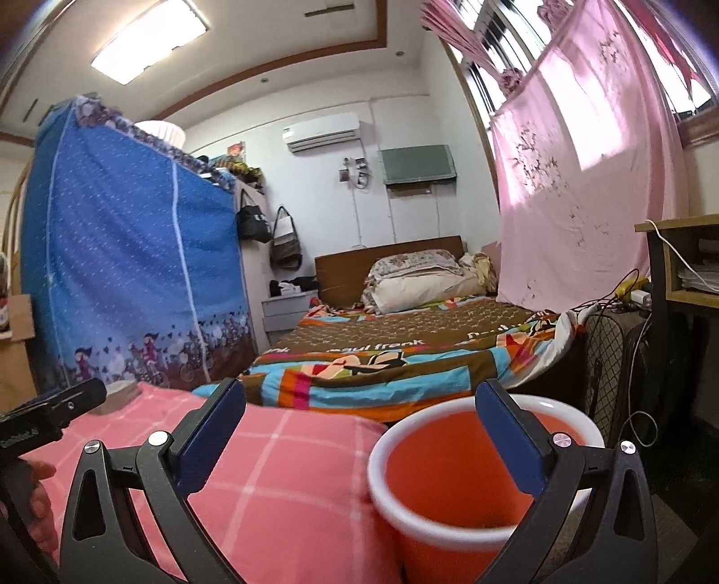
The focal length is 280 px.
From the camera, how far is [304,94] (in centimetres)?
255.6

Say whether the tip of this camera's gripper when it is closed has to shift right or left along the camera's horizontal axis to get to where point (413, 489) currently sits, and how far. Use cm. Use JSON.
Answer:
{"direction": "right", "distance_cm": 7.4}

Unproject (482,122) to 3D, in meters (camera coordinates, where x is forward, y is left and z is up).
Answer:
(1.543, -0.905, 1.278)

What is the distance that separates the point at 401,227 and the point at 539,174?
5.221 ft

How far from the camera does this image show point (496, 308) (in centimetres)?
138.8

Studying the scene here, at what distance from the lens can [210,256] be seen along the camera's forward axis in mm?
1503

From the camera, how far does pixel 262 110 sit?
103.07 inches

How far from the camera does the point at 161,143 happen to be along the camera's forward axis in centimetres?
103.5

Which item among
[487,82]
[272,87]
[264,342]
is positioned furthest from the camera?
[272,87]

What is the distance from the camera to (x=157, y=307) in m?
0.990

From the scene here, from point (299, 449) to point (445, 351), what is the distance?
2.203ft

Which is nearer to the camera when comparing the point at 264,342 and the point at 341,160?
the point at 264,342

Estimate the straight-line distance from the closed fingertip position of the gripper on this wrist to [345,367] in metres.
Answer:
0.634

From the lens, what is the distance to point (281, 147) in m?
2.636

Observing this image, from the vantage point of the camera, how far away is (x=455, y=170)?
7.824 ft

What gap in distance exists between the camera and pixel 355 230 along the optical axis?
2643 millimetres

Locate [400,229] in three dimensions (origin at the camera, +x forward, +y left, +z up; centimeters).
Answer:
(260.2, -41.9, 68.0)

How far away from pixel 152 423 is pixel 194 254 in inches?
49.22

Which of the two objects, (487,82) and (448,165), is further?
(448,165)

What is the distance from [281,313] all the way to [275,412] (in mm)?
1965

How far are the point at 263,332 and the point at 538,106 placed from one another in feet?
8.060

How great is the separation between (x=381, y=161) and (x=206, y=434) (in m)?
2.823

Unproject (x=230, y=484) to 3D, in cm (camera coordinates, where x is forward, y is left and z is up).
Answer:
(20.3, 12.2, -17.8)

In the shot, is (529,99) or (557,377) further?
(529,99)

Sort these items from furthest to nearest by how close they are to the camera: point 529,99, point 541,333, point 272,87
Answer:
point 272,87, point 529,99, point 541,333

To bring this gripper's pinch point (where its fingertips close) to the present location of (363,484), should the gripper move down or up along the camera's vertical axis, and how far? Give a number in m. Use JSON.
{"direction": "down", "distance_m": 0.160}

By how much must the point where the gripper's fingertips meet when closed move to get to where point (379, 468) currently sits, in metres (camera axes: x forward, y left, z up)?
(0.131, -0.024, -0.146)
